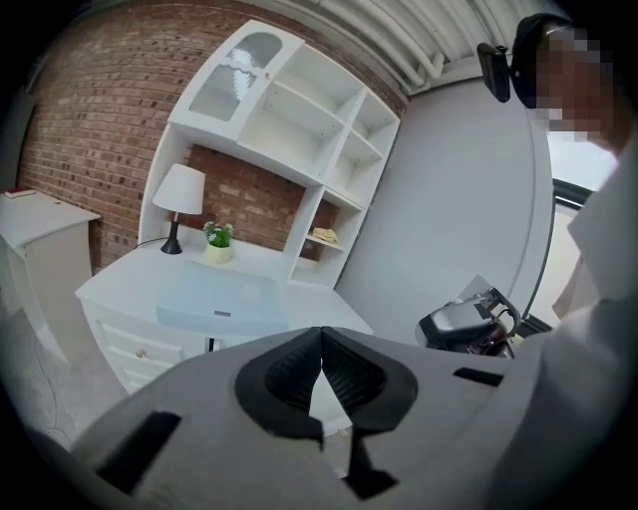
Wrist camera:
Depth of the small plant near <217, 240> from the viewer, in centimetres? It's about 57.8 centimetres away.
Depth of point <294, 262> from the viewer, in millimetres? It's 732 millimetres away.
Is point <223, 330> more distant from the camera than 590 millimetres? No.
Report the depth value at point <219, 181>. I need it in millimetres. 703 millimetres.
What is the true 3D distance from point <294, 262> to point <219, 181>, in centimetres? Somewhere around 62.3 centimetres.
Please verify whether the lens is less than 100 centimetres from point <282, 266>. Yes.
